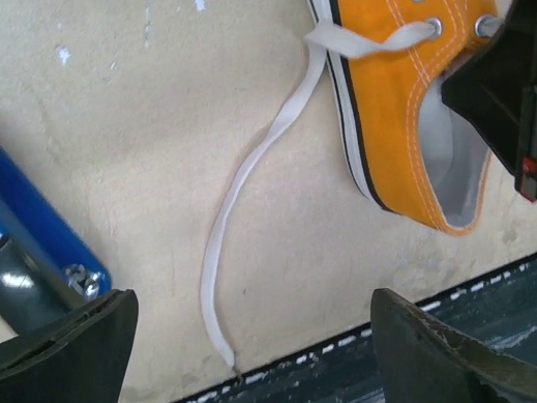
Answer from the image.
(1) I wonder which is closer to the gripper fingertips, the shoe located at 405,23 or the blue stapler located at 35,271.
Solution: Closer one's the blue stapler.
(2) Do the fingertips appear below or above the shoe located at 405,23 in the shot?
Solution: In the shot, the fingertips are below the shoe located at 405,23.
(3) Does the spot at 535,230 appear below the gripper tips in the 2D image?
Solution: No.
